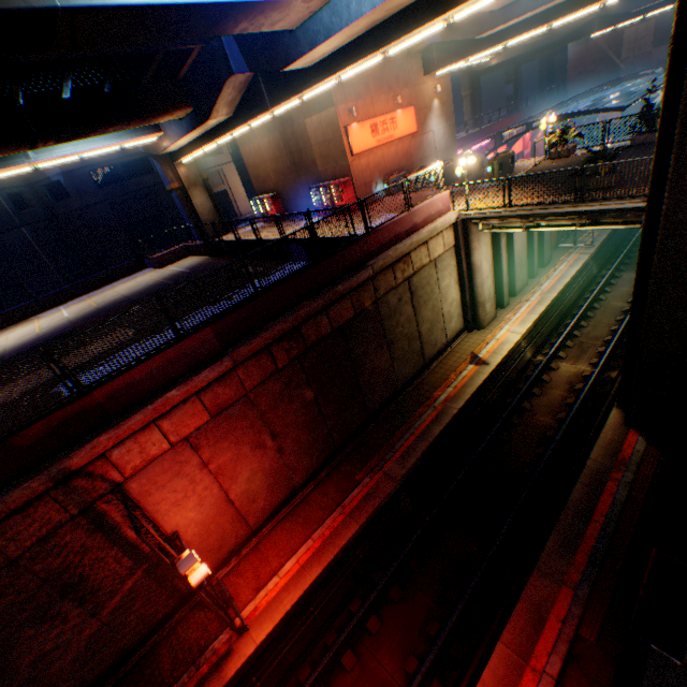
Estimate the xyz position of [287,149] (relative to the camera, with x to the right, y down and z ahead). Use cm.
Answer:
(-400, -1376, 2439)

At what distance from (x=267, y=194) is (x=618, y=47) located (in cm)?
5119

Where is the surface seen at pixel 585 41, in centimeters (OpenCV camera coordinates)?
(3233, -4036, 4588)

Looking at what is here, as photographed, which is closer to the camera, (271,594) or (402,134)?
(271,594)

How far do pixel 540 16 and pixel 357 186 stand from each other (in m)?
12.6

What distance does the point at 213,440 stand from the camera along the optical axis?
9.91 m

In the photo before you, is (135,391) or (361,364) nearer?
(135,391)

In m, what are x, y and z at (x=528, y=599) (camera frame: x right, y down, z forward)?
(4.44, 6.14, 8.24)

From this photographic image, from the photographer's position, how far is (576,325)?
18203mm

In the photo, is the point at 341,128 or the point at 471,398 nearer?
the point at 471,398

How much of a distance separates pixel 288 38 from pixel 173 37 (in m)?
4.30

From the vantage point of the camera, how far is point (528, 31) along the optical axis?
18.9 metres

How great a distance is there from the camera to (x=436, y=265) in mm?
15516

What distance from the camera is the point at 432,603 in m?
9.74

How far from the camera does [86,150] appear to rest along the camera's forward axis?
1969 cm

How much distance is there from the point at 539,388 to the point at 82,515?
1671 cm

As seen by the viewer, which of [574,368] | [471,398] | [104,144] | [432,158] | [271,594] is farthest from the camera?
[432,158]

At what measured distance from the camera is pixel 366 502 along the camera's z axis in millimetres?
11602

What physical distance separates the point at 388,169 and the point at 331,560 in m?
22.9

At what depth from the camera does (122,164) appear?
34000 mm

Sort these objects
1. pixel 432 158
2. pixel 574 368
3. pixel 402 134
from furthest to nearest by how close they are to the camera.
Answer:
pixel 432 158 > pixel 402 134 > pixel 574 368

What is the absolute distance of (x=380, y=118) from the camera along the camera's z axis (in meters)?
21.9

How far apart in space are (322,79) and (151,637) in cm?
1951
